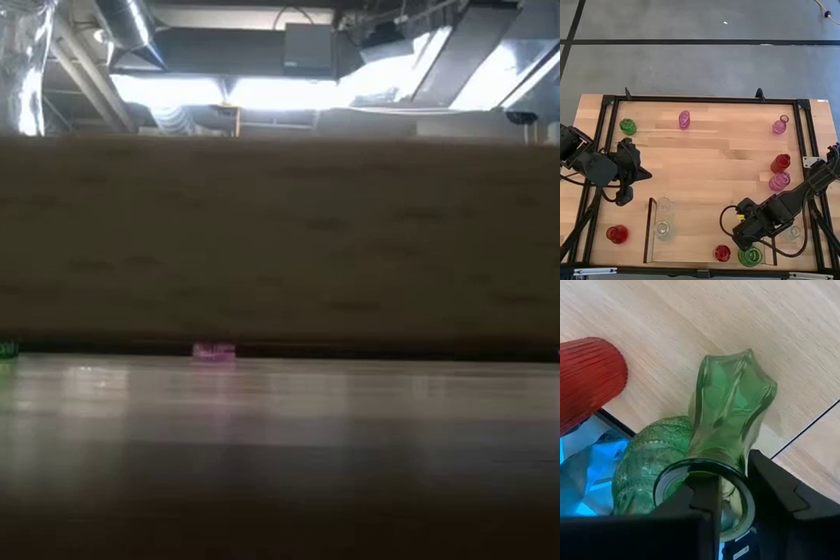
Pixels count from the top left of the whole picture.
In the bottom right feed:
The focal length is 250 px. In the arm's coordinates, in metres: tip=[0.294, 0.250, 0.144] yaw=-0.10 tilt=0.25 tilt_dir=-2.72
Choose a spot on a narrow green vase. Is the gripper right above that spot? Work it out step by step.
Narrow green vase: at (726, 420)
Where the gripper would land: (738, 460)
Offset right in the picture ≈ -0.007 m
Offset up in the picture ≈ 0.011 m
Picture right, in the arm's axes = (cos(yaw), sin(yaw)) = (cos(-0.10), sin(-0.10)) = (0.995, -0.100)
Picture up, in the arm's axes = (-sin(yaw), cos(yaw)) = (0.100, 0.995)
Move = offset right × picture right + offset up × picture up = -0.007 × (0.995, -0.100) + 0.011 × (0.100, 0.995) = (-0.006, 0.012) m
Target = tip + move = (0.294, 0.250) + (-0.006, 0.012) = (0.288, 0.262) m
Length of the move = √((-0.006)² + 0.012²) = 0.013 m
Lined up (within 0.02 m)? 0.013 < 0.02, so yes
